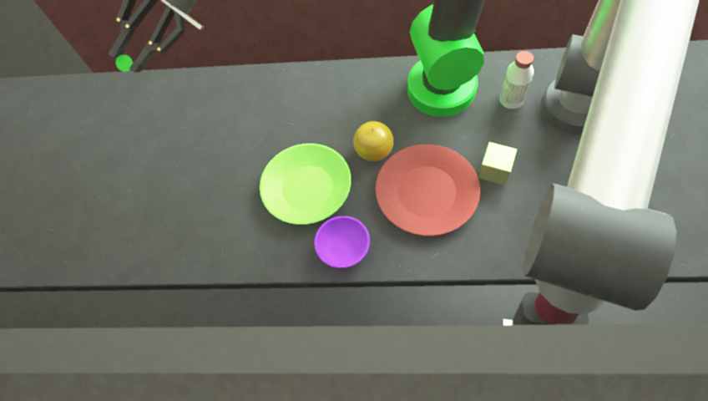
- How far into the scene is the bowl near column 342, row 241, counting from the camera?
a. 40 cm
b. 86 cm
- b
- Give me the range from the camera to the bottle near column 517, row 81.
a. 23 cm
b. 89 cm
c. 45 cm
- b
- Which of the block near column 498, row 164 and the point at column 403, row 297 is at the front, depth-wise?
a. the point at column 403, row 297
b. the block near column 498, row 164
- b
